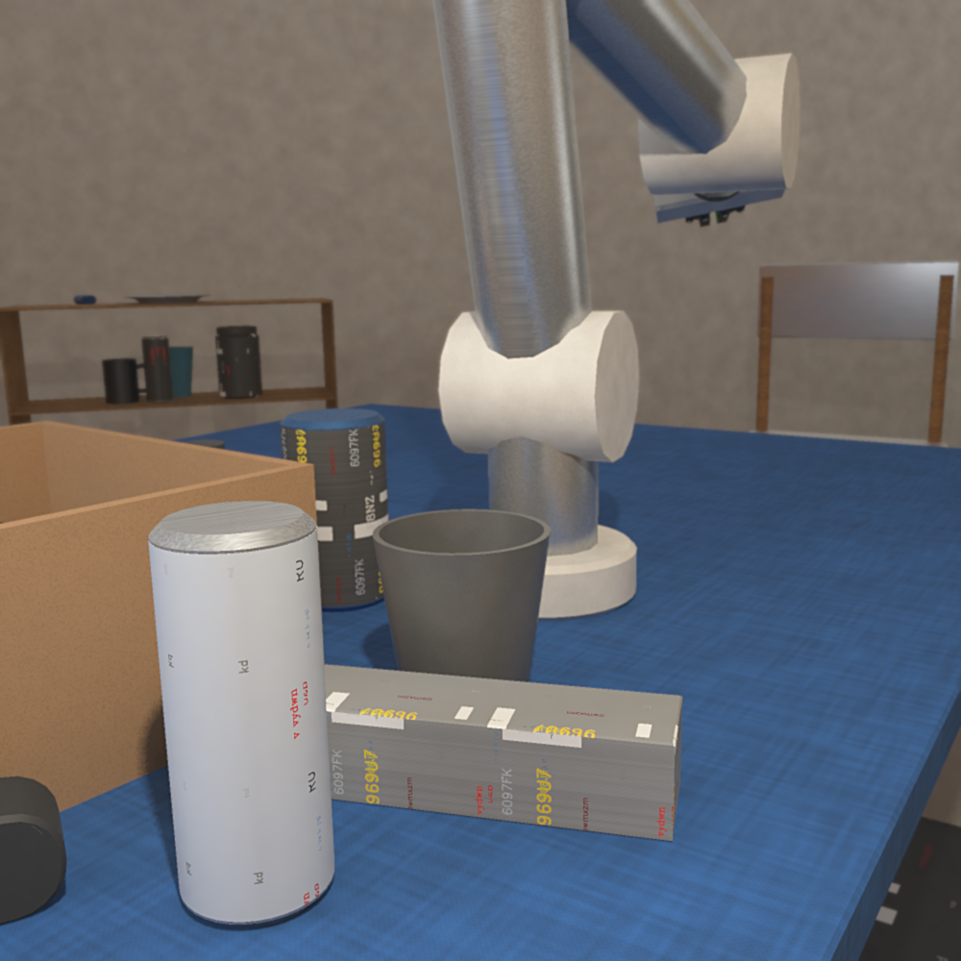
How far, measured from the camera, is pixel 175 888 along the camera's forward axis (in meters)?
0.35

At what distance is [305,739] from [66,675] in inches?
5.16

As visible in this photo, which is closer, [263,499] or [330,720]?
[330,720]

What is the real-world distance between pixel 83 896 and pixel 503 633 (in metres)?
0.20

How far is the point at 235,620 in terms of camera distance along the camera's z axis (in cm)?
30.5

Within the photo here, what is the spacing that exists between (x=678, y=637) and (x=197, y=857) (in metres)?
0.33

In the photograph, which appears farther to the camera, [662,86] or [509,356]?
[662,86]

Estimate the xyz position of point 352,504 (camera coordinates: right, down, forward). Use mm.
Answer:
(-79, 15, 620)

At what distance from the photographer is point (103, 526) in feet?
1.33

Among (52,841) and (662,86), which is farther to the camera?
(662,86)

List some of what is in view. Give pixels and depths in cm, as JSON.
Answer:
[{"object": "cup", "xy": [463, 591], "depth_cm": 43.9}, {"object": "box", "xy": [505, 750], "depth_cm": 38.5}]

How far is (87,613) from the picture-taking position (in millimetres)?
404

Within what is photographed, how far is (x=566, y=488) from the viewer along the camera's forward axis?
0.62 metres

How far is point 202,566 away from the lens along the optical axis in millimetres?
302

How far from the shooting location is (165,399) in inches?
79.84

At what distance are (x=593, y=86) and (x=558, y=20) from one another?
3.20 meters

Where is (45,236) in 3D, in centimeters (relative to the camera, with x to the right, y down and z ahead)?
(-136.6, -76.5, 315.5)

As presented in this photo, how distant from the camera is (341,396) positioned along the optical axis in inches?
137.31
